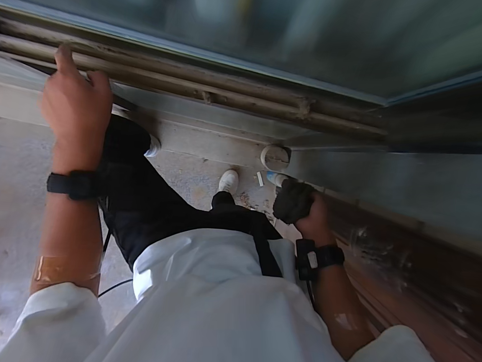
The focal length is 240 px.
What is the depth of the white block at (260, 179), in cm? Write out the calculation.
Edges: (258, 171), (262, 186)
Actual size ≈ 9.2 cm
Size in pixels = √((262 - 258)² + (186 - 171)²) = 16 px
Distance = focal length × actual size / size in pixels = 240 × 9.2 / 16 = 138.0 cm
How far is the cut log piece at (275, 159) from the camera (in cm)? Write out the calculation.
Edges: (259, 158), (290, 158)
Actual size ≈ 13.0 cm
Size in pixels = 290 - 259 = 31 px
Distance = focal length × actual size / size in pixels = 240 × 13.0 / 31 = 100.6 cm
